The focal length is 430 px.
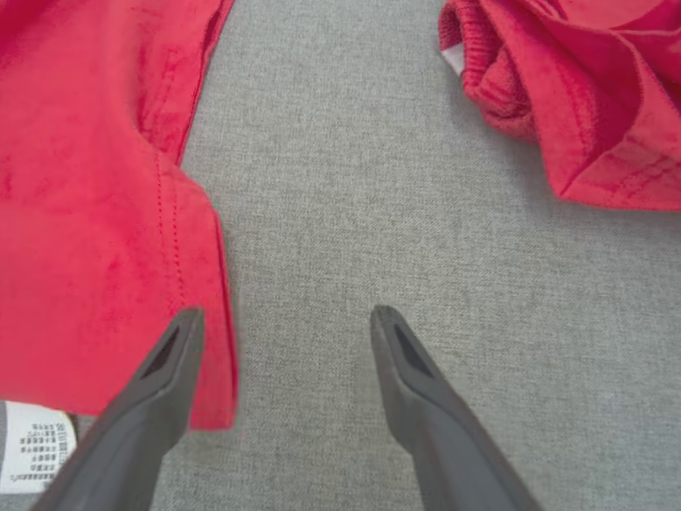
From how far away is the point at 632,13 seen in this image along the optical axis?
0.169 m

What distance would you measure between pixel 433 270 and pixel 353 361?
44mm

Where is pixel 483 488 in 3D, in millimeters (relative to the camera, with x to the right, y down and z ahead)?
(22, 35, 65)

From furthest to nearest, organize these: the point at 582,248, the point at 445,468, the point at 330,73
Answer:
the point at 330,73 → the point at 582,248 → the point at 445,468

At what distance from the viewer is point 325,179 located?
0.171 meters

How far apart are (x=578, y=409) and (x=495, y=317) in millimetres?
39

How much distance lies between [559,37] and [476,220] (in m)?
0.066

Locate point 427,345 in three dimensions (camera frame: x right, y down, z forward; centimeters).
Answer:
(3.0, 3.1, 14.9)

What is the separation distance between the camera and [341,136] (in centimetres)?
18.1

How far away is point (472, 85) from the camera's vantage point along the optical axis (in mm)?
170

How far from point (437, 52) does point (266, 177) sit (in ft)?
0.349

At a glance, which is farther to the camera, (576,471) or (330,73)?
(330,73)

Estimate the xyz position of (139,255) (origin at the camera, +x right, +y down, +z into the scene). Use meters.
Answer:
(-0.068, 0.000, 0.140)

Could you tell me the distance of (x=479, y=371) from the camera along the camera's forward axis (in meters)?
0.147

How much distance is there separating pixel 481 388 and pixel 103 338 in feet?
0.416

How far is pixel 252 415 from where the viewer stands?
0.137 meters

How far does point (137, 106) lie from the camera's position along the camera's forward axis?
0.166 meters

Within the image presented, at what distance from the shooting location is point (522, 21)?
0.525 feet

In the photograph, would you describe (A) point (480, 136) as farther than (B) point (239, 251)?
Yes

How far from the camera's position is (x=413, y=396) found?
0.081 meters

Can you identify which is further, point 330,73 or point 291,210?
point 330,73

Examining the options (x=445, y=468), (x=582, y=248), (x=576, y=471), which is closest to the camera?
(x=445, y=468)

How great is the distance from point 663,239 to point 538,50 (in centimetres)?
8.6
